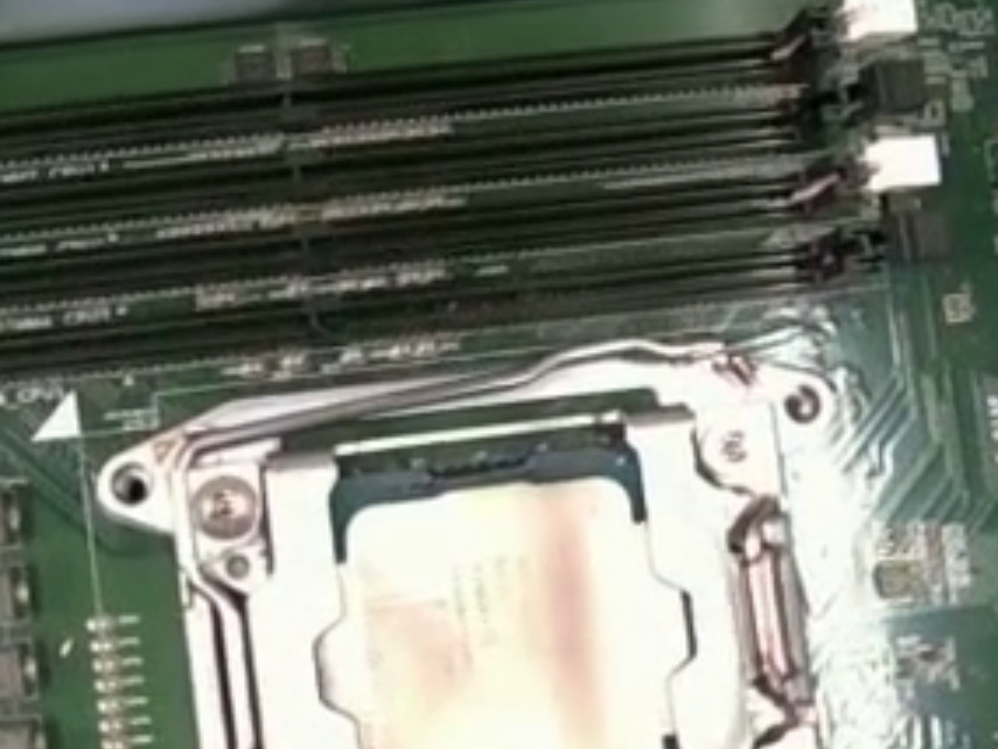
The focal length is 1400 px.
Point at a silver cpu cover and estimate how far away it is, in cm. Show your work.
Pixel: (495, 603)
Edges: (195, 681), (800, 609)
Size in the image = √((800 - 195)² + (681 - 609)²) = 609 px
Real size ≈ 8.2 cm
Depth = focal length · real size / size in the image = 1400 · 8.2 / 609 = 18.9 cm
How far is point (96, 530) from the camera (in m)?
0.189
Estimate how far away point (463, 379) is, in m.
0.191
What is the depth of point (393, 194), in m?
0.194
